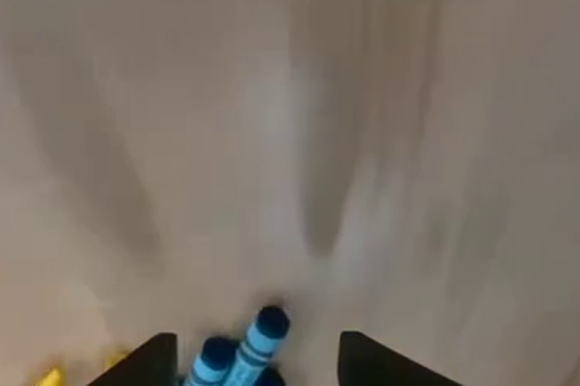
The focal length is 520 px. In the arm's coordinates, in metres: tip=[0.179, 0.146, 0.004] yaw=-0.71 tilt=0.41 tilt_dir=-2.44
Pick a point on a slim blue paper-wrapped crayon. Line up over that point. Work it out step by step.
Slim blue paper-wrapped crayon: at (213, 361)
Going straight down, the gripper lands at: (262, 313)
Offset right in the picture ≈ -0.012 m
Offset up in the picture ≈ -0.015 m
Picture right, in the arm's axes = (cos(yaw), sin(yaw)) = (cos(-0.71), sin(-0.71)) = (0.758, -0.652)
Picture up, in the arm's axes = (-sin(yaw), cos(yaw)) = (0.652, 0.758)
Move = offset right × picture right + offset up × picture up = -0.012 × (0.758, -0.652) + (-0.015) × (0.652, 0.758) = (-0.019, -0.004) m
Goal = tip + move = (0.179, 0.146) + (-0.019, -0.004) = (0.160, 0.142) m
Distance to move = √((-0.019)² + (-0.004)²) = 0.019 m
Lined up before the move (within 0.02 m)? 0.019 < 0.02, so yes
